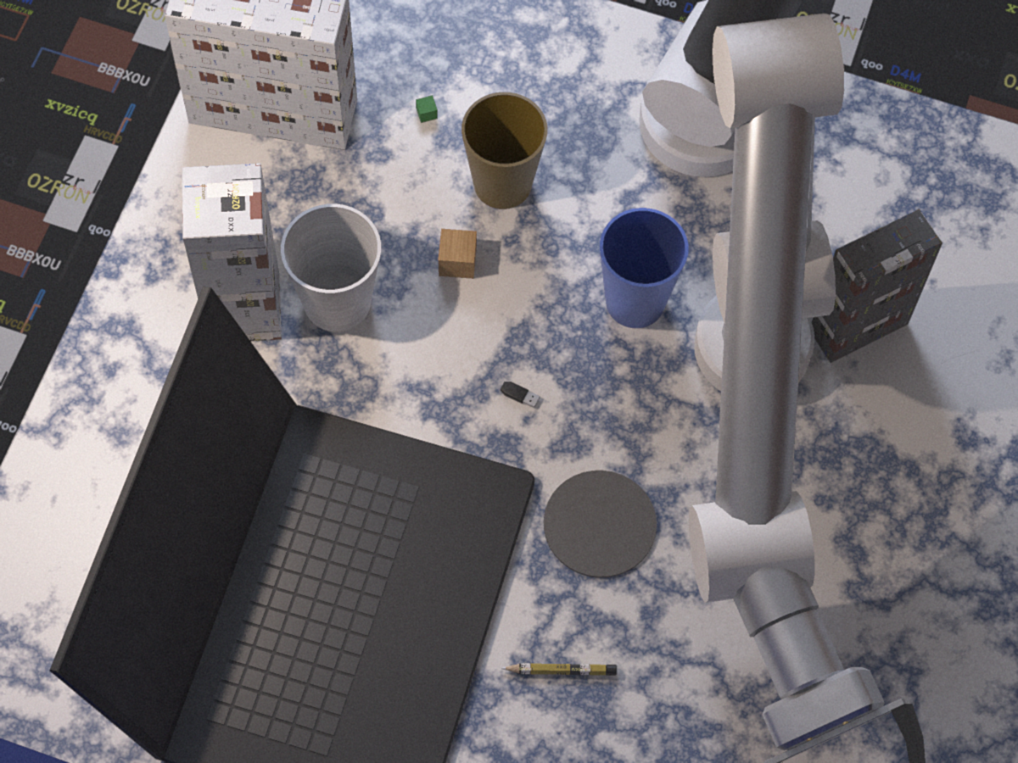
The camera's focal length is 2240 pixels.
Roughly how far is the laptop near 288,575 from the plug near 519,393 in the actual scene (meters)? 0.3 m
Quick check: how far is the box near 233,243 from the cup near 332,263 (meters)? 0.2 m
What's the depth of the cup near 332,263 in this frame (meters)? 2.1 m
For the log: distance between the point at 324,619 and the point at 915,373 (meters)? 0.6 m
